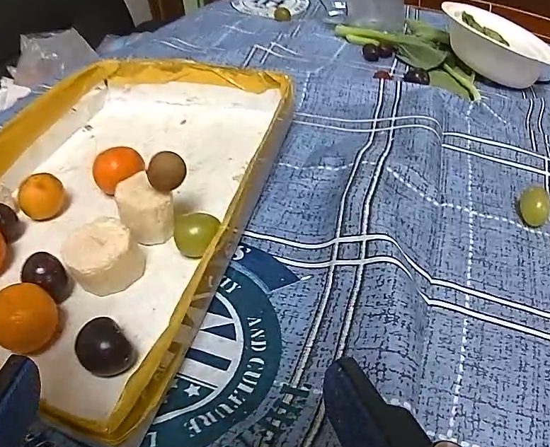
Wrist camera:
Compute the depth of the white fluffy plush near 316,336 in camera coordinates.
no white fluffy plush in view
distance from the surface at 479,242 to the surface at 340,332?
115 mm
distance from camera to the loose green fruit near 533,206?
249 mm
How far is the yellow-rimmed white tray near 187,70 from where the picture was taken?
352 mm
